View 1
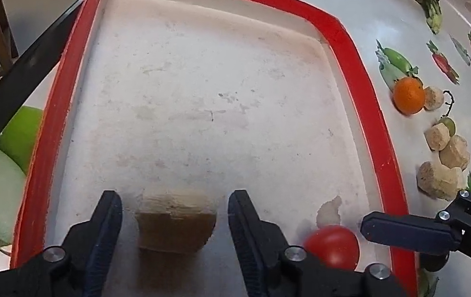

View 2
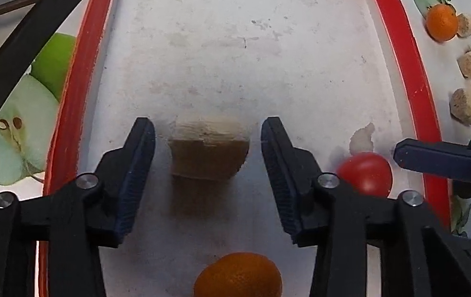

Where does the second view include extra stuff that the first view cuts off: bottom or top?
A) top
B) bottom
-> B
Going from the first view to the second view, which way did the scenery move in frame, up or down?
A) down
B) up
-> B
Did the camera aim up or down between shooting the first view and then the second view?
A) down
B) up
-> A
